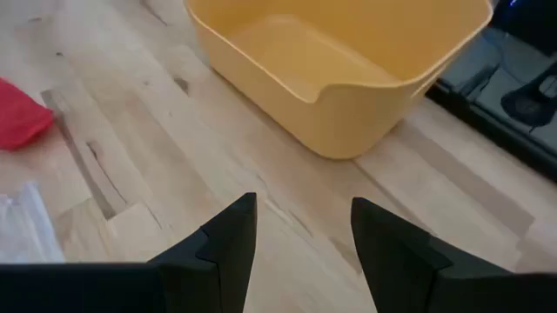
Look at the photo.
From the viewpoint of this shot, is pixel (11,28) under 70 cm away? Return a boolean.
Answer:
true
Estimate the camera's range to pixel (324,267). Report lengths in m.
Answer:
0.227 m
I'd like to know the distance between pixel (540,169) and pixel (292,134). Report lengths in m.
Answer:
0.255 m
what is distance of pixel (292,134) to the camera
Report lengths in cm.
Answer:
29.8 cm
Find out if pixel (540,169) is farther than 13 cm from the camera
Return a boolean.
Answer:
true
